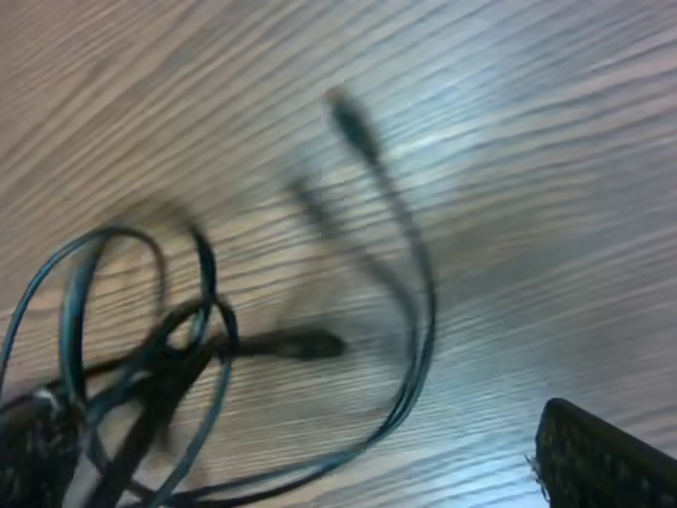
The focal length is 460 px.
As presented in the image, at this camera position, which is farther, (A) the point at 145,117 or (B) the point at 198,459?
(B) the point at 198,459

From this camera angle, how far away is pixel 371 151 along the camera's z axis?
24.3 cm

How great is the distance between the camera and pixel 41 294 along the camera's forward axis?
1.039ft

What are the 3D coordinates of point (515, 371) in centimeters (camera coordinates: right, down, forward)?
(9.2, 6.1, 24.3)

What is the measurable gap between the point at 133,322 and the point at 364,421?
16.4 centimetres

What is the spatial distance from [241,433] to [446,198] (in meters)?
0.194

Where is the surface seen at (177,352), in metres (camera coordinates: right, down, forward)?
(-0.106, 0.064, 0.295)

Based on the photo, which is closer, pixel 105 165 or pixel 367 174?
pixel 367 174

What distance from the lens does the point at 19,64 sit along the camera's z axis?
290mm

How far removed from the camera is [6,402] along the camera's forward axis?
0.344 meters

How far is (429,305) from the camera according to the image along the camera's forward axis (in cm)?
24.8

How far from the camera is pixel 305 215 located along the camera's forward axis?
0.258 meters

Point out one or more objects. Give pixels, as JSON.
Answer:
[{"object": "looped cables", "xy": [153, 346]}]

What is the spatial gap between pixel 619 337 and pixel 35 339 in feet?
1.224

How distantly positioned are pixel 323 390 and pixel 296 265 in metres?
0.076

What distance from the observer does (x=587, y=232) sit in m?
0.224

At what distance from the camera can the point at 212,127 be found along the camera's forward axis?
0.263m

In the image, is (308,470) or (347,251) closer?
(347,251)
